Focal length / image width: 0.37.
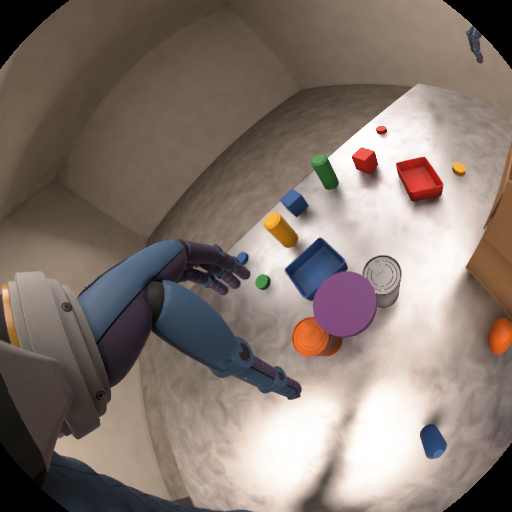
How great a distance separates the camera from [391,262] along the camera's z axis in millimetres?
231

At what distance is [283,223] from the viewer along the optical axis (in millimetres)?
426

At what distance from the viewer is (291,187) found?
1.93m

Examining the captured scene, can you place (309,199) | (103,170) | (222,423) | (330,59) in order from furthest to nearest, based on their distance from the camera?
1. (103,170)
2. (330,59)
3. (309,199)
4. (222,423)

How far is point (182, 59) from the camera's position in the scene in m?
2.40

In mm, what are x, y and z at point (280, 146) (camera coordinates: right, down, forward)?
(372, -1661, 2556)

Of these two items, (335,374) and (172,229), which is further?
(172,229)

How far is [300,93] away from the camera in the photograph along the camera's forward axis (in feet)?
11.62

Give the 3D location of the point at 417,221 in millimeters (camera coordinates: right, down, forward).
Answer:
(336, -72, 293)

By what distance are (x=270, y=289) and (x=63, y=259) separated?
3798mm

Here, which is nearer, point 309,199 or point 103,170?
point 309,199

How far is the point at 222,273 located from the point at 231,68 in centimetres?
523.0

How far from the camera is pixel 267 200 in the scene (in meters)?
2.08

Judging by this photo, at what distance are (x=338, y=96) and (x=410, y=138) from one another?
11.147 ft

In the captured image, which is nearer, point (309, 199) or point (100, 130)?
point (309, 199)

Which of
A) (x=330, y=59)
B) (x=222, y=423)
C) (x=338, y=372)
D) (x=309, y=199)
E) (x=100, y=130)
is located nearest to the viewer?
(x=338, y=372)

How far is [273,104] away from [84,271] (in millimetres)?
5673

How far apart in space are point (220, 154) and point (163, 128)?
159.7 cm

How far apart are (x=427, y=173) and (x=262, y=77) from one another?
5189 mm

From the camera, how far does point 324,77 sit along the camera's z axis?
8.933 feet

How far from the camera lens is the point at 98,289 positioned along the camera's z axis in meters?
0.06

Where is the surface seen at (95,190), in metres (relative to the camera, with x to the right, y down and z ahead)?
(-4.081, -1.665, 3.442)

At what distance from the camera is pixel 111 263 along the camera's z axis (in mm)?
3181
